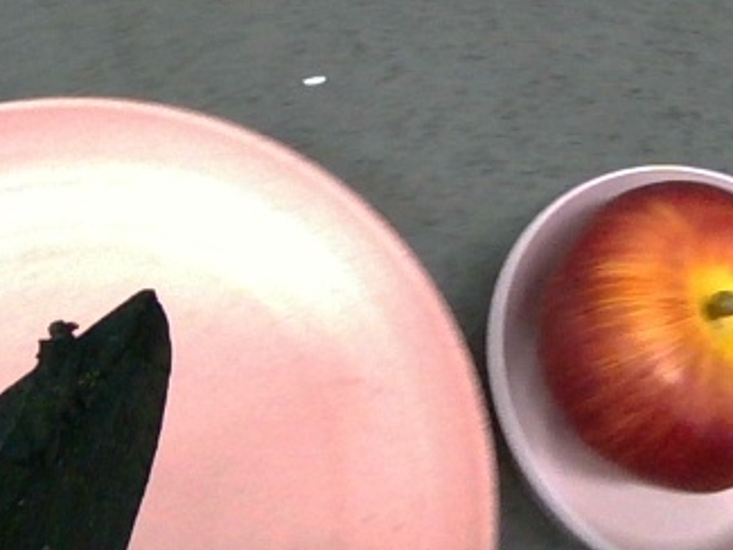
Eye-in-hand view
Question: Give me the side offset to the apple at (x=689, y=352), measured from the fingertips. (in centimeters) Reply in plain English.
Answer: 4.6 cm to the right.

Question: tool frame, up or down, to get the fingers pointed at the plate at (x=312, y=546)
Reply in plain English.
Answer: Move down.

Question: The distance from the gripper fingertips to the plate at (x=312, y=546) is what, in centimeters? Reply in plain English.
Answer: About 16.4 cm.

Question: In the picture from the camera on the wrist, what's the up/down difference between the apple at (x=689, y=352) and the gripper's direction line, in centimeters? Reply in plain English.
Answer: 7.8 cm down relative to the gripper axis.

